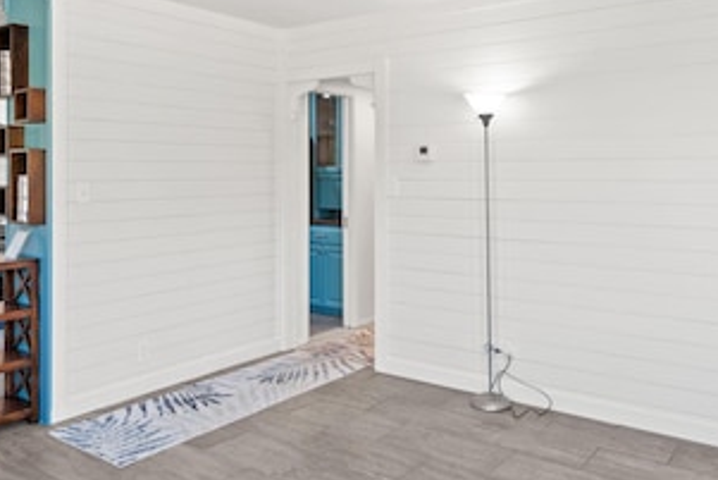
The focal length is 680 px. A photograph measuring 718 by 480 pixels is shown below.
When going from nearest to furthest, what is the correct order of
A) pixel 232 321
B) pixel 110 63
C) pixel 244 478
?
pixel 244 478 < pixel 110 63 < pixel 232 321

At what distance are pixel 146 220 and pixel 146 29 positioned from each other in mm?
1276

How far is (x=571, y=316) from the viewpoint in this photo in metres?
4.25

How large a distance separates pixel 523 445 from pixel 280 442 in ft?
4.36

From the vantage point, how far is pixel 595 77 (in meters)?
4.02

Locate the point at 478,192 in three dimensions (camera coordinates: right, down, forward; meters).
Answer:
(0.79, -0.34, 4.54)

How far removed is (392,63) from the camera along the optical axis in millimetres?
4849

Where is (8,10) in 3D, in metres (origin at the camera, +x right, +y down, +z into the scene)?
(-2.24, -1.47, 4.17)

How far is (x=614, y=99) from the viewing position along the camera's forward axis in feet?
13.0

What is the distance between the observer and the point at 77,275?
415 centimetres

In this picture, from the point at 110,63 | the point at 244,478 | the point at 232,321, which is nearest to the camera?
the point at 244,478

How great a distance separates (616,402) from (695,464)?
1.95 feet

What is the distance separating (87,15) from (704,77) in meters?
3.61

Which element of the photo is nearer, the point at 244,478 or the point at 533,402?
the point at 244,478

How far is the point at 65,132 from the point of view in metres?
4.01

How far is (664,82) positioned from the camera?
3.79 metres

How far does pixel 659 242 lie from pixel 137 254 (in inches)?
127

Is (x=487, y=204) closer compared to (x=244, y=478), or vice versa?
(x=244, y=478)

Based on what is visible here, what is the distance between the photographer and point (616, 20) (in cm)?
391

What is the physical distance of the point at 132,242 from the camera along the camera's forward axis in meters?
4.45

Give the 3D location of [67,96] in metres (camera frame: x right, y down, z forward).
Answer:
(-1.76, -0.87, 4.00)

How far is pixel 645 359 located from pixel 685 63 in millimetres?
1691
